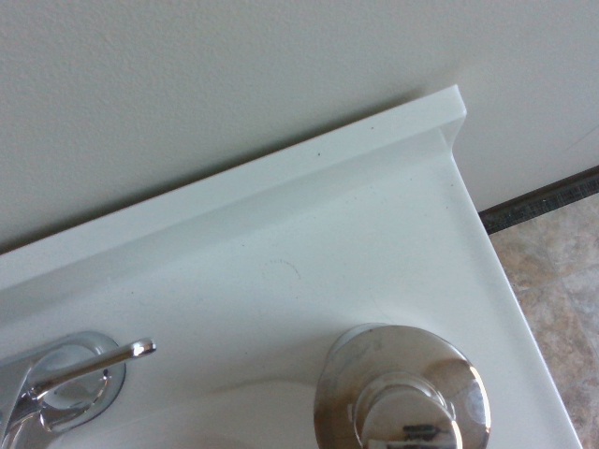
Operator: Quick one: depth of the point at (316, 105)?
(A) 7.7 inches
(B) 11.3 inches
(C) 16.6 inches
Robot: B
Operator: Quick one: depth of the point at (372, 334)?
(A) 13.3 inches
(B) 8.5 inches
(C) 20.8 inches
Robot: B
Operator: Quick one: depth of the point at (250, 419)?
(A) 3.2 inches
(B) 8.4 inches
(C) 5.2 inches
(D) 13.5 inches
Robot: D
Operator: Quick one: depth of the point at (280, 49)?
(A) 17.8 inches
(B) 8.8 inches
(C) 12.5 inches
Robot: B
